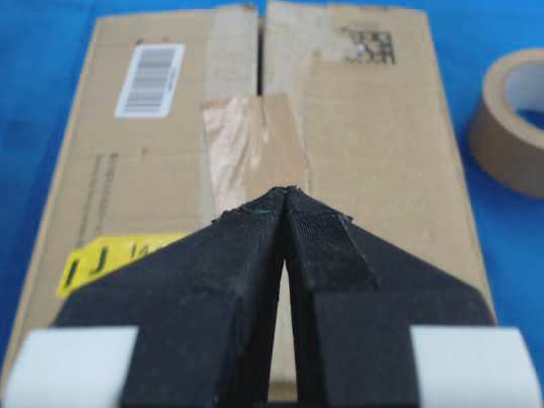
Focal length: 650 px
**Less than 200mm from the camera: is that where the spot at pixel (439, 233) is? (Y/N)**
N

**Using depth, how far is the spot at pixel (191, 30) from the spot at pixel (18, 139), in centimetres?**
~16.4cm

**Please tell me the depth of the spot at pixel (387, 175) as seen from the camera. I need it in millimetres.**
~307mm

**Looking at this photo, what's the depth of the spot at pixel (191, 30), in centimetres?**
~37.9cm

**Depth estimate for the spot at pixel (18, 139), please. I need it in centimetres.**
~45.8cm

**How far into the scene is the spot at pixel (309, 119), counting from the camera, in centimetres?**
~32.8cm

